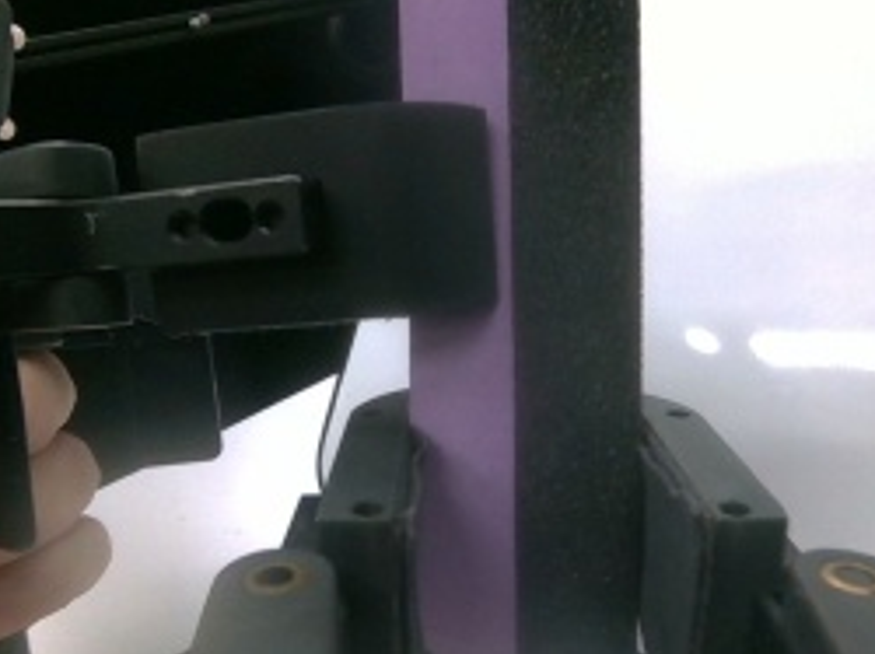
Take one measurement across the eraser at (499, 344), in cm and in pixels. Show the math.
Actual span ≈ 2.4 cm
Endpoints: (411, 344), (638, 344)
Span in pixels = 638 - 411 = 227 px
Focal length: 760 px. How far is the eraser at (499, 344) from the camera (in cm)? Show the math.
Depth = focal length · actual span / span in pixels = 760 · 2.4 / 227 = 8.0 cm
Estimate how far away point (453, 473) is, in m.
0.083
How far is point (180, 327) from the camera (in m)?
0.085
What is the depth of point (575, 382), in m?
0.082
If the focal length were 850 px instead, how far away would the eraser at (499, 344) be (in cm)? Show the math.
Depth = focal length · actual span / span in pixels = 850 · 2.4 / 227 = 9.0 cm
